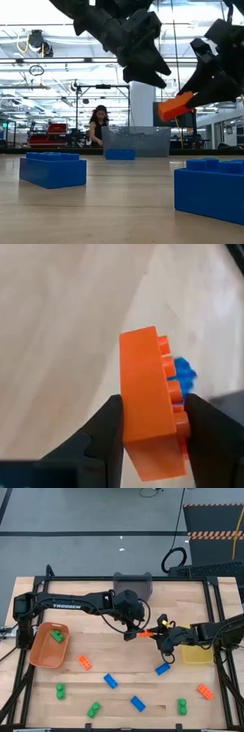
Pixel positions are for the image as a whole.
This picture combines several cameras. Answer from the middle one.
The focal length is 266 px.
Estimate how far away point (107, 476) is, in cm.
6.3
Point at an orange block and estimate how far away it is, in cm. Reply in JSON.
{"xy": [149, 402], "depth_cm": 9.9}
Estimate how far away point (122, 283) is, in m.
0.28
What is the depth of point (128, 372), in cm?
11.2
